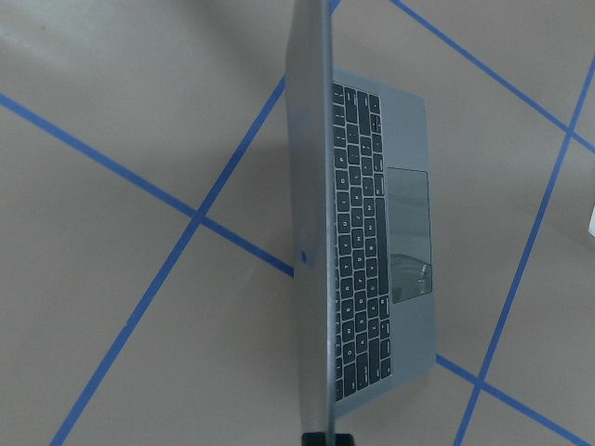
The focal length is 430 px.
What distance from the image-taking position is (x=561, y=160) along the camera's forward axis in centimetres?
63.2

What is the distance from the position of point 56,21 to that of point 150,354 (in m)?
0.373

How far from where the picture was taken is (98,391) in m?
0.419

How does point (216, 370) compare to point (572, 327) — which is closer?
point (216, 370)

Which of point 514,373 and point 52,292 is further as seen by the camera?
point 514,373

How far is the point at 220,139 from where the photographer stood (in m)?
0.497

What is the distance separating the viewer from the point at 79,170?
449mm

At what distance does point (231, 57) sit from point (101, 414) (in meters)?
0.413

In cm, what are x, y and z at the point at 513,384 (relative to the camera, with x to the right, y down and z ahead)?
(27.5, 20.3, 54.8)

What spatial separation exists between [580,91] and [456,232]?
13.14 inches

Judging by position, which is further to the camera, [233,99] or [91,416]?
[233,99]

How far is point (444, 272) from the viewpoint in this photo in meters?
0.547

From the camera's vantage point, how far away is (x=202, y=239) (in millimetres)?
472

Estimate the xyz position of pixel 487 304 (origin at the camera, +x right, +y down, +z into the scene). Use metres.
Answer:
(0.245, 0.103, 0.557)

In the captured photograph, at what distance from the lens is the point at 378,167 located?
0.521 meters

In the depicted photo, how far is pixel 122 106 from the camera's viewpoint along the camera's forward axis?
1.550ft

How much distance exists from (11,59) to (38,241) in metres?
0.195

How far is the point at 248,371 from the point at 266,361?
0.069ft

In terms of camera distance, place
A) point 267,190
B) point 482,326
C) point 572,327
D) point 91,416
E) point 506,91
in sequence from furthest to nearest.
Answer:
point 506,91, point 572,327, point 482,326, point 267,190, point 91,416

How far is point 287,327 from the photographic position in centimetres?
48.3

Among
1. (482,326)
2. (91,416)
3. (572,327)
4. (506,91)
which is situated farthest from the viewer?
(506,91)

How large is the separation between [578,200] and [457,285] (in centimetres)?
24.7

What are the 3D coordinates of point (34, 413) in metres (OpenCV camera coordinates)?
(-0.246, 0.177, 0.402)
